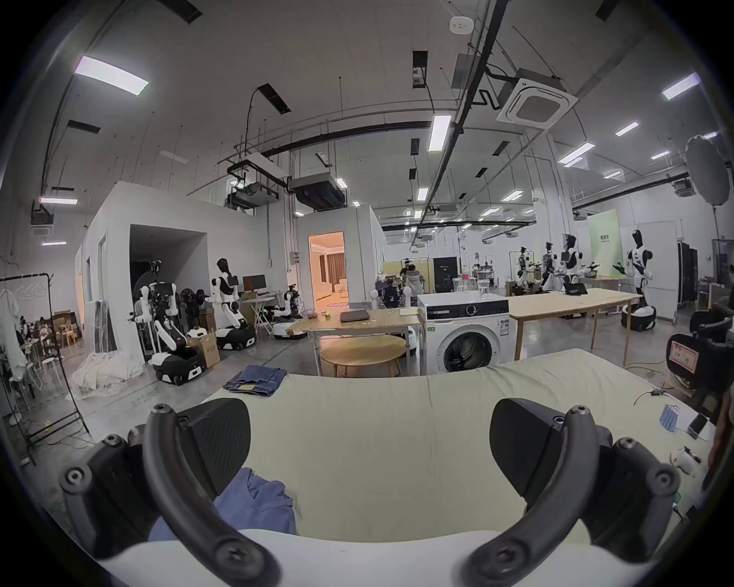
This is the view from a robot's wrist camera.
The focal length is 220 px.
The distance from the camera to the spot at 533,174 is 15.6 feet.
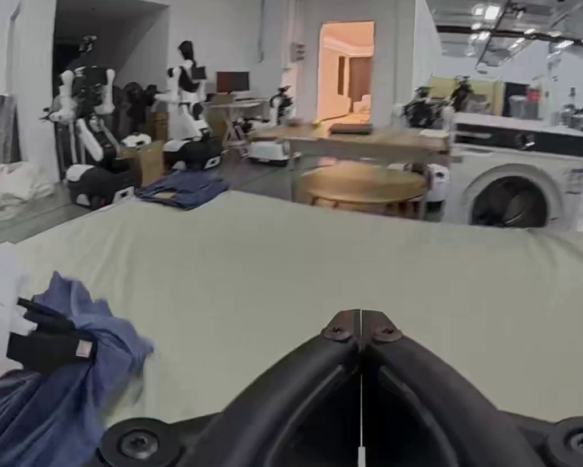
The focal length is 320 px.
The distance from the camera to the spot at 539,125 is 3.1 feet.
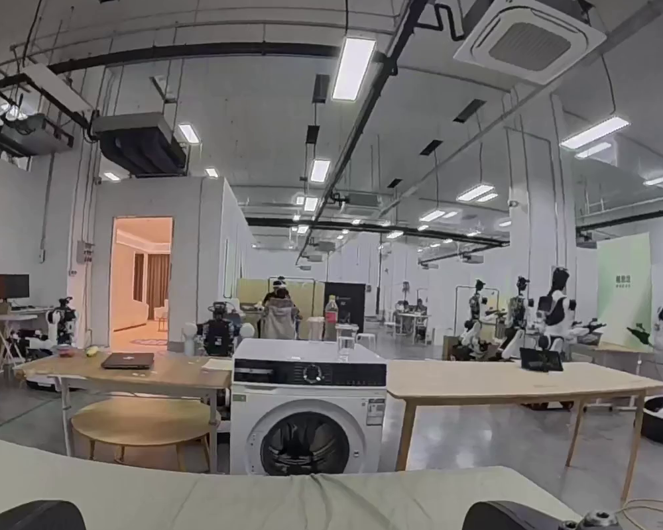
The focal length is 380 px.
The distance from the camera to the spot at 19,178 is 15.1 feet.
